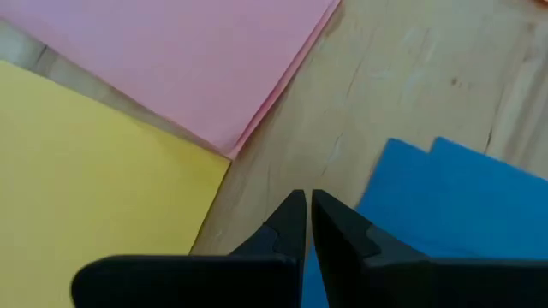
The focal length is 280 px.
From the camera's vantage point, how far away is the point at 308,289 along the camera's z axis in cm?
11.1

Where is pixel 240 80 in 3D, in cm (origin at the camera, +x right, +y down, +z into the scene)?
(-1.6, -3.4, 12.4)

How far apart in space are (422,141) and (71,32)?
171 millimetres

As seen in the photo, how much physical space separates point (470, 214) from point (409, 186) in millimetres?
26

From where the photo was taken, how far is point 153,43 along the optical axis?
13.0 centimetres

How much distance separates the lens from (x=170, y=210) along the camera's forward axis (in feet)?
0.397

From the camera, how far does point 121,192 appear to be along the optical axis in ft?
0.406

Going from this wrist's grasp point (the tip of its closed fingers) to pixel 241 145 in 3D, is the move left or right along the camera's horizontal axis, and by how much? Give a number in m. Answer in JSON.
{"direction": "left", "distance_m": 0.025}

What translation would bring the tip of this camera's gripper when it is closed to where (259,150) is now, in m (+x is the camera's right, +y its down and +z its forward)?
(-0.018, -0.022, 0.011)

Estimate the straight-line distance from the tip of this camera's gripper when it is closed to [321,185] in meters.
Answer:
0.013

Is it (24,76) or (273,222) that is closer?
(273,222)

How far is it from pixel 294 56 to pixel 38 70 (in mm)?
124

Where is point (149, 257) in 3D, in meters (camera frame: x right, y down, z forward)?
(-0.017, 0.013, 0.036)

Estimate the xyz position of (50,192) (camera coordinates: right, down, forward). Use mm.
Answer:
(-104, 17, 126)

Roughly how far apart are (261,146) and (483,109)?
9.5cm

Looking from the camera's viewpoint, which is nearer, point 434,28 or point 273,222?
point 273,222

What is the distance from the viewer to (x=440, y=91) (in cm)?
11.7

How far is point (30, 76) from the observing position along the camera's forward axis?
0.133m

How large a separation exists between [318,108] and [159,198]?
0.080 m

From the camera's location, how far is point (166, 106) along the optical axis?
0.413ft

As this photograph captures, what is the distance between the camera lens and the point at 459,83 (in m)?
0.117

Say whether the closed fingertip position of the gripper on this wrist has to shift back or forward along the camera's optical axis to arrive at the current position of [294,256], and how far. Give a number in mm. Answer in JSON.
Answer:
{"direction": "back", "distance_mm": 51}

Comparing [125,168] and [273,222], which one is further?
[125,168]

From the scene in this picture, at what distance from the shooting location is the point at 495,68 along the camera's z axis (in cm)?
11.7

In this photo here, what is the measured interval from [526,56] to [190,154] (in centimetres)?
15.0
